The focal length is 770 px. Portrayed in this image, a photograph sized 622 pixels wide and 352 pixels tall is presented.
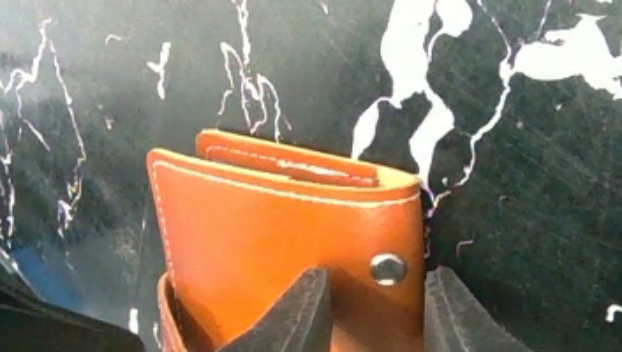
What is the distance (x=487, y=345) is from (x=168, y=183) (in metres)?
0.10

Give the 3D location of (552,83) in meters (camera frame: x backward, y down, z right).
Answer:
(-0.120, -0.015, 0.039)

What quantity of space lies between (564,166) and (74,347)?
0.380 feet

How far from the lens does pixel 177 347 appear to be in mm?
189

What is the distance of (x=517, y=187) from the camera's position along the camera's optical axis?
131mm

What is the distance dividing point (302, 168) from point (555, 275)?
5.9cm

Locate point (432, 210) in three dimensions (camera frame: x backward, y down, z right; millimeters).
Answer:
(-146, 7, 24)

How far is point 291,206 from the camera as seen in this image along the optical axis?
0.15m

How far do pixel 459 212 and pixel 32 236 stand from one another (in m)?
0.20

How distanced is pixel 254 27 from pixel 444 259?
0.07m

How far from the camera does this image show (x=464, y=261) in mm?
144

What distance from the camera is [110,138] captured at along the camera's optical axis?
0.23m

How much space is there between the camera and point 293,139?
17.0 cm

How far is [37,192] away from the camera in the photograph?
0.28 meters

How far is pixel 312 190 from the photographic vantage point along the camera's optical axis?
14.9cm

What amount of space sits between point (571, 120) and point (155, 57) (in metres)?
0.12

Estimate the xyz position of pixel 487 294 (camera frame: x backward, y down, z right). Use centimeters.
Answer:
(-14.2, 2.3, 3.4)

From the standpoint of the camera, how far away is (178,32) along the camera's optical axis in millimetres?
189
